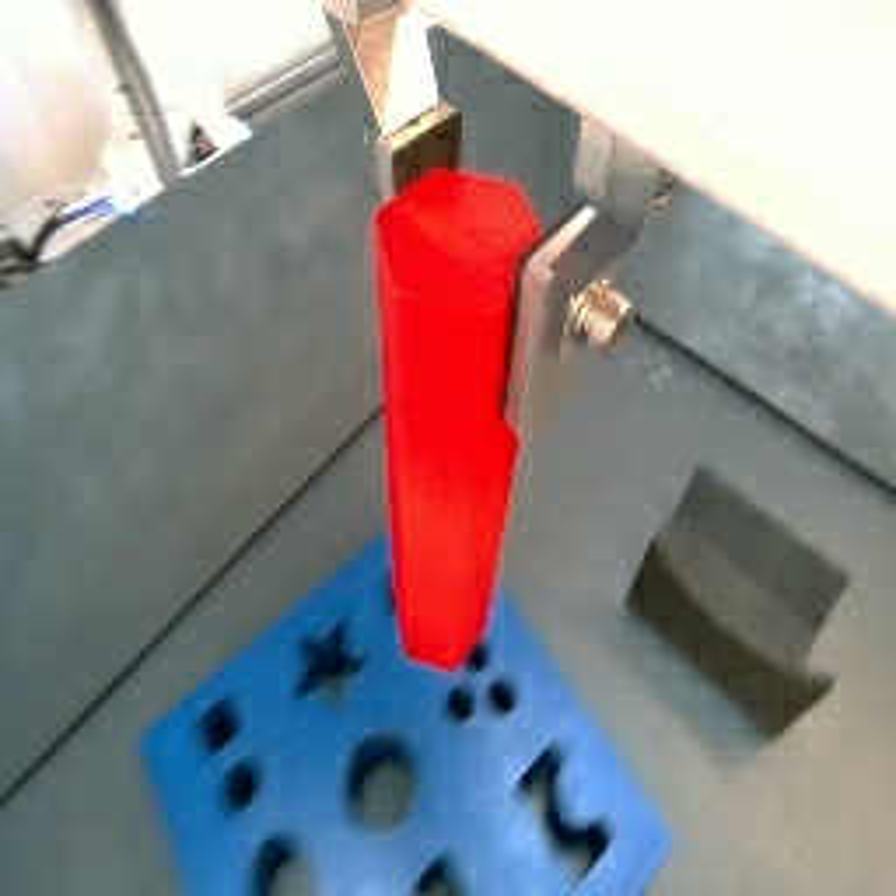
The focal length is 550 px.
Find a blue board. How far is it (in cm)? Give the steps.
Position in the image: (323, 757)
Edge pixels: (162, 719), (589, 719)
Size in pixels = 589 - 162 = 427 px
True size ≈ 26.6 cm
Depth = focal length * true size / size in pixels = 550 * 26.6 / 427 = 34.3 cm
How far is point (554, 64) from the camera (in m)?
0.083
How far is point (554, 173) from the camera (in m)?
0.626
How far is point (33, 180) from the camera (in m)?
0.762
